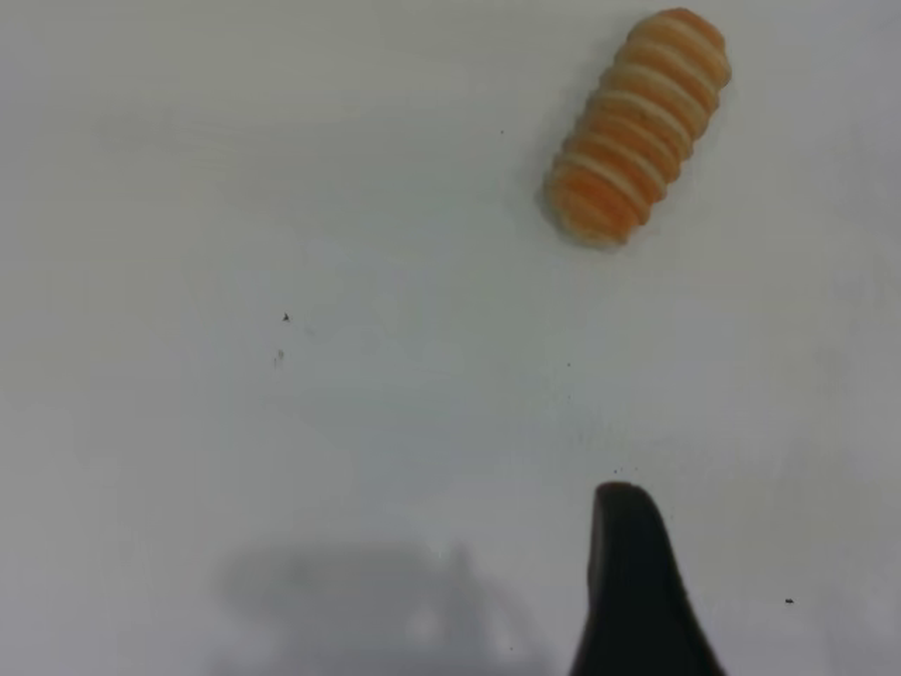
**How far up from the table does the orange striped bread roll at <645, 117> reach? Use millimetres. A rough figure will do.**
41 mm

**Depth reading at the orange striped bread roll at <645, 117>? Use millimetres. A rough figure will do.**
472 mm

